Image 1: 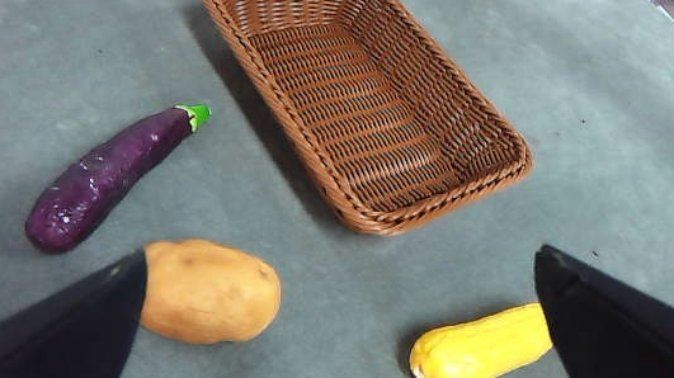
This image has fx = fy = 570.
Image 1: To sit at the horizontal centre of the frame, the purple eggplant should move right.
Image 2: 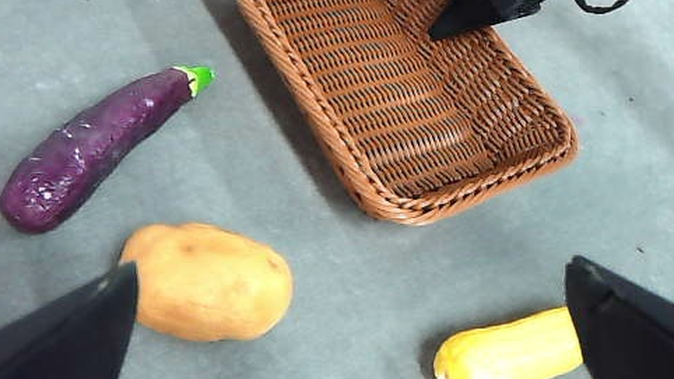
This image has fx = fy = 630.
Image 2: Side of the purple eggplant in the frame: left.
